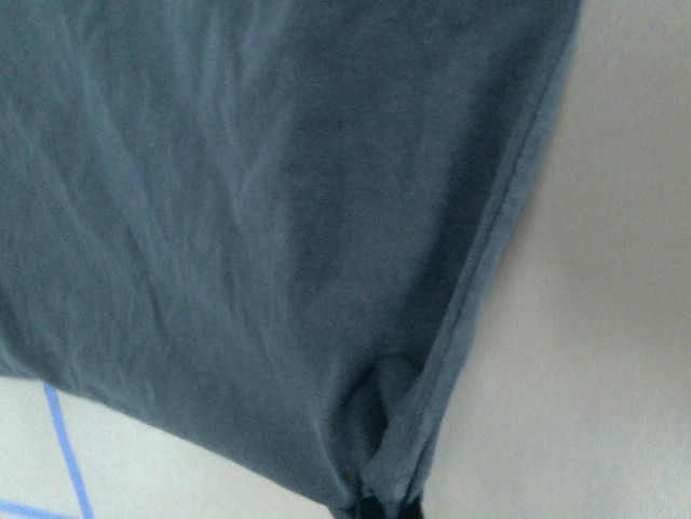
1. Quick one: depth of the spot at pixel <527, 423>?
183 millimeters.
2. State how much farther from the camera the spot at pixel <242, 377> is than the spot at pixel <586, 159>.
74 millimeters.
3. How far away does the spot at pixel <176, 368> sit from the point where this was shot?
244 millimeters.
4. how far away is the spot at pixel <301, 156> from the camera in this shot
180 millimeters.
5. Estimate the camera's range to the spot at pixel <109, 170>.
245 millimeters.
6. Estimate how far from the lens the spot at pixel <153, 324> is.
249 millimeters.
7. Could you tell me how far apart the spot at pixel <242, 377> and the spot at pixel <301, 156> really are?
108 millimeters.
